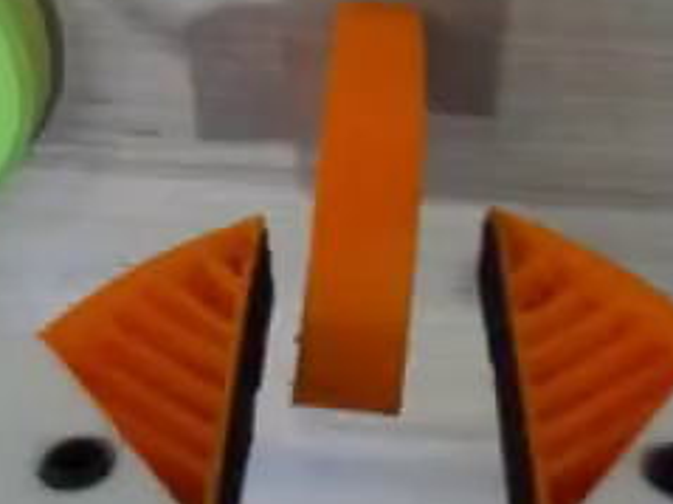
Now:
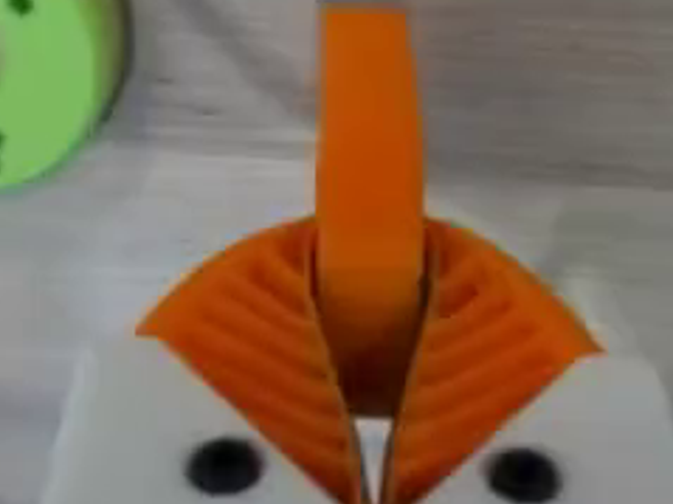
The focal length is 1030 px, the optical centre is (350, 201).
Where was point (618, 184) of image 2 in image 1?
[583, 205]
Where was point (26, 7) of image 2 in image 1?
out of view
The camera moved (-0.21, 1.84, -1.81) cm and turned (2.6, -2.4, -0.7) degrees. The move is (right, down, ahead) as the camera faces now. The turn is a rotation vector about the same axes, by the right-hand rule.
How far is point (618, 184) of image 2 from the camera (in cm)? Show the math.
Match in image 1: (583, 205)
Lens distortion: small
Without the rotation = (583, 205) rotated by (-2.6, 2.4, 0.7) degrees = (629, 255)
Disparity in y = 255 − 184 = 71 px
Pixels from centre = 255 − 201 = 54 px
Depth = (focal length × move down − pixels from centre × move ahead) / disparity = (1030 × 1.84 − 54 × (-1.81)) / 71 = (1895.2 − (-97.74)) / 71 = 1992.94 / 71 = 28.1 cm
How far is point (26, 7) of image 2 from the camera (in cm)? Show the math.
Match in image 1: out of view, so can't triangulate
Depth ≈ 24.6 cm
